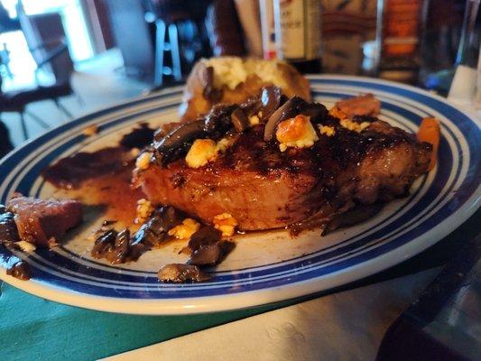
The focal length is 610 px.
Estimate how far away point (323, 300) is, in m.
0.270
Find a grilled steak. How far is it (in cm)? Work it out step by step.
Position in the image: (291, 175)
Opposite edges: (145, 191), (430, 153)
Apparent size = sqrt((430 - 145)^2 + (191 - 153)^2) = 288 px
Actual size ≈ 14.5 cm
Distance = focal length * actual size / apparent size = 610 * 14.5 / 288 = 30.7 cm
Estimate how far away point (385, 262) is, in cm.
24.8
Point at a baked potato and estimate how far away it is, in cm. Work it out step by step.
Position in the image: (236, 83)
Opposite edges: (184, 90), (304, 77)
Apparent size = sqrt((304 - 184)^2 + (90 - 77)^2) = 121 px
Actual size ≈ 8.6 cm
Distance = focal length * actual size / apparent size = 610 * 8.6 / 121 = 43.4 cm
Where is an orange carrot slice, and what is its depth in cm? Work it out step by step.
Position in the image: (430, 137)
Opposite edges: (428, 118), (433, 167)
Apparent size = sqrt((433 - 428)^2 + (167 - 118)^2) = 49 px
Actual size ≈ 2.7 cm
Distance = focal length * actual size / apparent size = 610 * 2.7 / 49 = 33.6 cm
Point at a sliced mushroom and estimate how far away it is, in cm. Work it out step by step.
Position in the image: (158, 226)
Opposite edges: (132, 244), (179, 210)
Apparent size = sqrt((179 - 132)^2 + (244 - 210)^2) = 58 px
Actual size ≈ 3.0 cm
Distance = focal length * actual size / apparent size = 610 * 3.0 / 58 = 31.6 cm
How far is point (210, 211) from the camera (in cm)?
31.8
